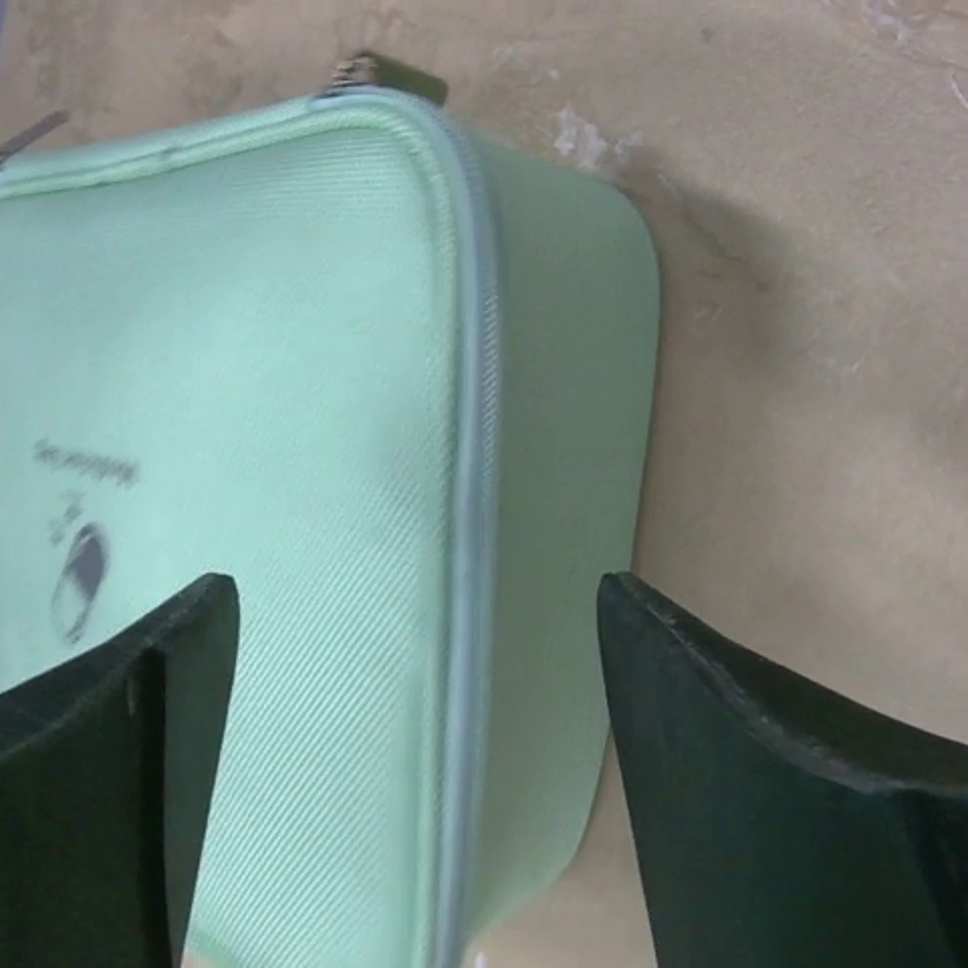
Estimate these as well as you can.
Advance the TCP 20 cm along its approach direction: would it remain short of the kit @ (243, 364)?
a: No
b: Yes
a
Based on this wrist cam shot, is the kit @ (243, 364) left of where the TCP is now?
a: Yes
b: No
a
